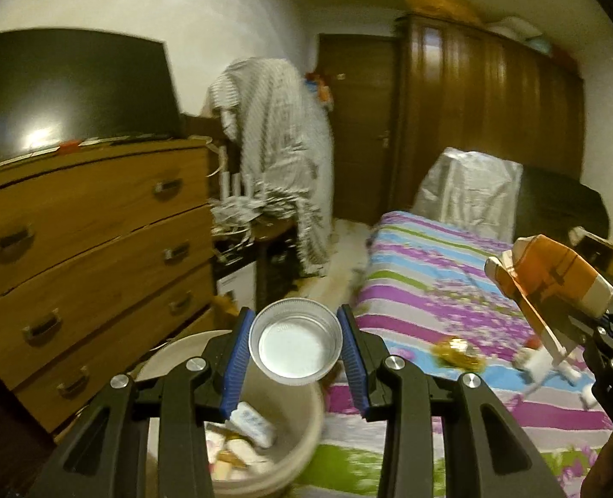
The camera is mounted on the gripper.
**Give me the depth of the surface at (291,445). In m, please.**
0.344 m

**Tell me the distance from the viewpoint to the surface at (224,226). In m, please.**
1.006 m

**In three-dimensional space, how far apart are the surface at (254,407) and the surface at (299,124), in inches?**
54.4 in

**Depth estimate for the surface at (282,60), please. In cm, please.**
122.1 cm

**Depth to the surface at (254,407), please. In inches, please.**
15.9 in

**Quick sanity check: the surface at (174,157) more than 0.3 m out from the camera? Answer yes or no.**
yes

